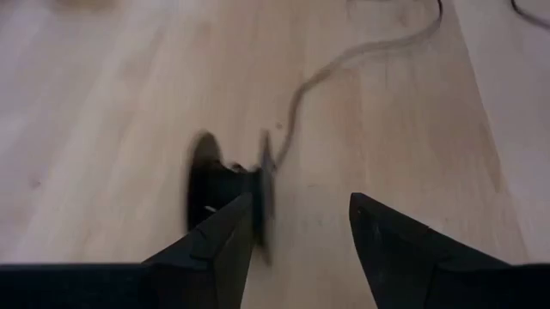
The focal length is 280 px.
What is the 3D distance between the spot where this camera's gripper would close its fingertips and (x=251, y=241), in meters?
0.025

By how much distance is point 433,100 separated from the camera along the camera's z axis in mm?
202

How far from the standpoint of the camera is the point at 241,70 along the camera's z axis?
227 mm

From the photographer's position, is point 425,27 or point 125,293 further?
point 425,27

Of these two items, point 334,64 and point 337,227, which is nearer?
point 337,227

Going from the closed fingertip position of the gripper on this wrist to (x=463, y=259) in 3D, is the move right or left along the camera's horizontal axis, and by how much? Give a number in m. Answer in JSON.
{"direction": "right", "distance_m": 0.029}

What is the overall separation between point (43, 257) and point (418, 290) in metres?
0.205

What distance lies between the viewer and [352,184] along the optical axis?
0.176 metres

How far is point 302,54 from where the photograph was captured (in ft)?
0.757

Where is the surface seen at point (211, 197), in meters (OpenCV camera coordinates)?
(-0.034, 0.021, 0.145)

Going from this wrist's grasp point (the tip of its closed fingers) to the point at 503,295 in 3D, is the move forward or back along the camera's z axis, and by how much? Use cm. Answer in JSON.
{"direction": "back", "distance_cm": 6.7}

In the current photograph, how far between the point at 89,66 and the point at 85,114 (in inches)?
2.12

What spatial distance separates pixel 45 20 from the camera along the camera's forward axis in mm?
275

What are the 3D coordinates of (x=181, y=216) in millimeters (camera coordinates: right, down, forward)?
(-59, 37, 173)

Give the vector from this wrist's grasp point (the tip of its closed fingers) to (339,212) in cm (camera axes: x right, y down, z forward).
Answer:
(2.8, 1.5, 6.0)

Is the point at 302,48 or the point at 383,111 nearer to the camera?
the point at 383,111

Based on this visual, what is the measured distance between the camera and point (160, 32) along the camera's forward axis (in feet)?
0.837

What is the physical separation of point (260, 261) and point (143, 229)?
7.5cm

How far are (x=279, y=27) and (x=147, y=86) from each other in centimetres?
12.5

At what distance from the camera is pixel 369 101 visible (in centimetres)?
20.5

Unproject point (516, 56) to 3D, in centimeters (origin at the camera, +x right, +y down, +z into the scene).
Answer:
(18.8, -7.9, 21.6)

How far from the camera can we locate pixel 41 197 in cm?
18.6

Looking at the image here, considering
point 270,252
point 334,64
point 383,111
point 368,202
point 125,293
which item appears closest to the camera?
point 125,293

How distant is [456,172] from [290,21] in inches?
7.19

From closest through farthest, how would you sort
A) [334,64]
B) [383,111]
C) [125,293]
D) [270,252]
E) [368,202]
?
[125,293] < [368,202] < [270,252] < [383,111] < [334,64]

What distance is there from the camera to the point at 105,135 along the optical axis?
0.675 feet

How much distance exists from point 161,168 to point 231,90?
7.9 centimetres
